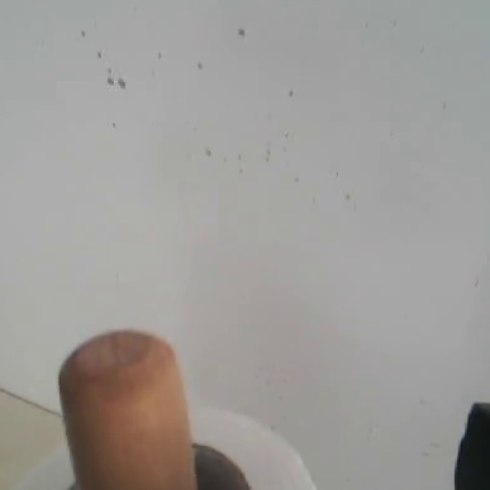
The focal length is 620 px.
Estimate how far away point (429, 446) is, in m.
0.366
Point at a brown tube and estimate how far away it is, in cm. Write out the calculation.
Position in the image: (125, 420)
Opposite edges: (76, 477), (192, 458)
Apparent size = √((192 - 76)² + (477 - 458)²) = 118 px
True size ≈ 2.4 cm
Depth = focal length × true size / apparent size = 620 × 2.4 / 118 = 12.6 cm
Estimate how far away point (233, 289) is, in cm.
40.4
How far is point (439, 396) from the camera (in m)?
0.349
